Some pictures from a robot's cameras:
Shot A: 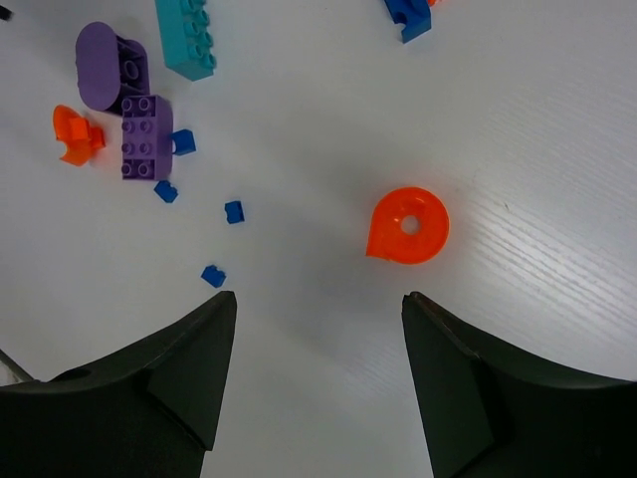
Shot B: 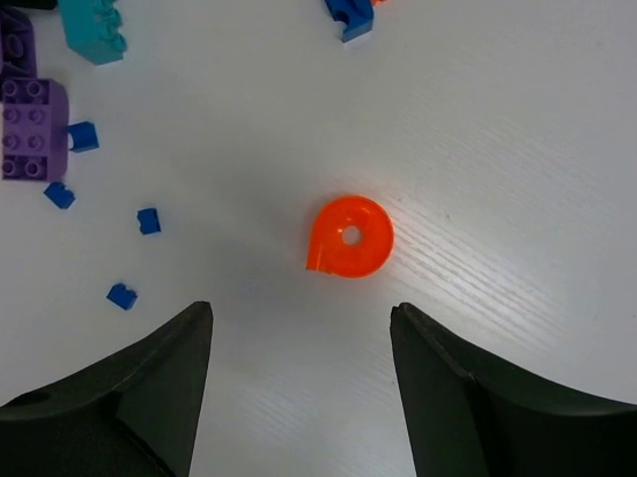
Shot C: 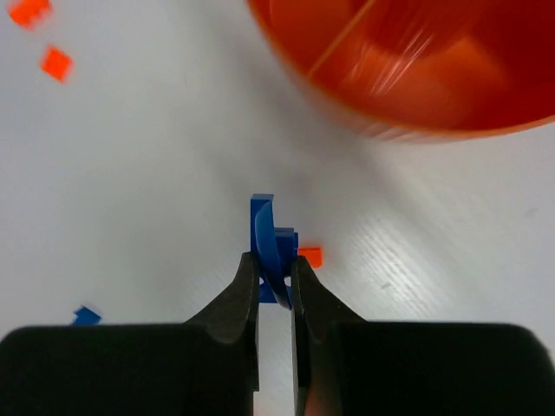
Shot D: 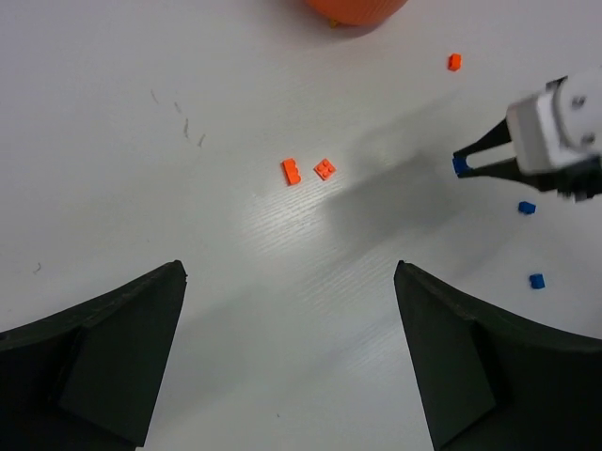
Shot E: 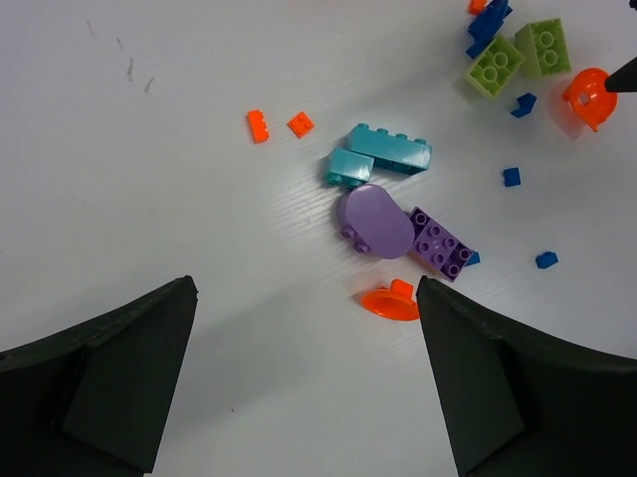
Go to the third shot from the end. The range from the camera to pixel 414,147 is 20 cm.
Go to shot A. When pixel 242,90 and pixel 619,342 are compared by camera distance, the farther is pixel 242,90.
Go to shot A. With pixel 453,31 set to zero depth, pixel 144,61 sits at 6 cm.
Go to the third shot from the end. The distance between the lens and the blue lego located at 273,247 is 13 cm.
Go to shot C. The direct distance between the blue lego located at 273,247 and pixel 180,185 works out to 11 cm.
